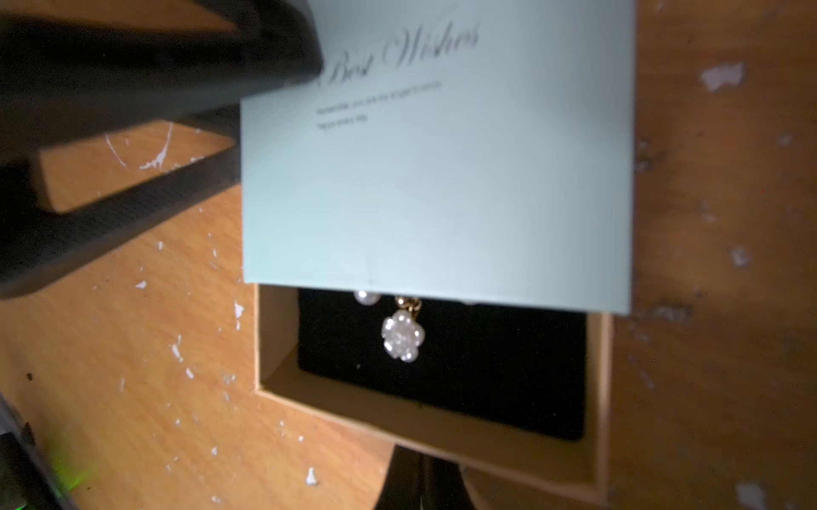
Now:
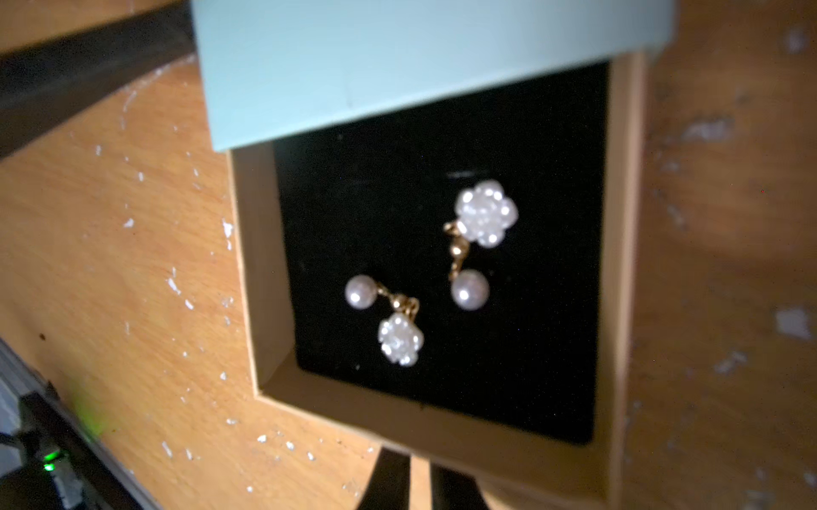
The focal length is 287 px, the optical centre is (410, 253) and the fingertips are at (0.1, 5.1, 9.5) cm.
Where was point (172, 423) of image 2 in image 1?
[153, 491]
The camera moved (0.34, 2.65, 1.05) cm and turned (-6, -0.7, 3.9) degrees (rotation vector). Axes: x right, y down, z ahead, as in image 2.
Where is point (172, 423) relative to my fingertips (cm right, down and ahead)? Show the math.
In image 1: (153, 491)
Lens distortion: small, but non-square pixels can throw off triangulation
Depth by eye: about 17.7 cm
Right of the camera: about -14.8 cm
Down from the camera: about 9.8 cm
Offset = (right, down, depth) - fingertips = (-14.8, 9.8, 17.7) - (0.1, 5.1, 9.5) = (-14.9, 4.7, 8.2) cm
Between the fingers? no
